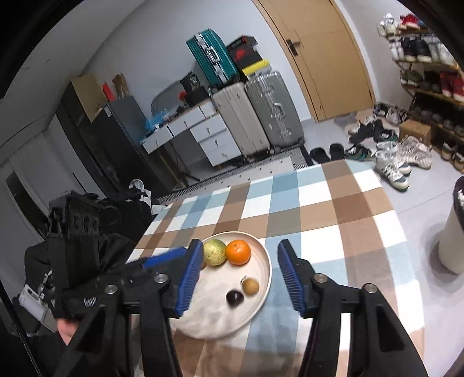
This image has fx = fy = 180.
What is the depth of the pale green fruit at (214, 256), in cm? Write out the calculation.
Real size ≈ 5.3 cm
Opposite edges: (214, 238), (215, 267)
Apparent size = sqrt((215 - 214)^2 + (267 - 238)^2) = 29 px
Depth = focal length * real size / apparent size = 180 * 5.3 / 29 = 32.9 cm
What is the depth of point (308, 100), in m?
2.059
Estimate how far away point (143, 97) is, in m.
2.106
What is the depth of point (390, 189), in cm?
76.8
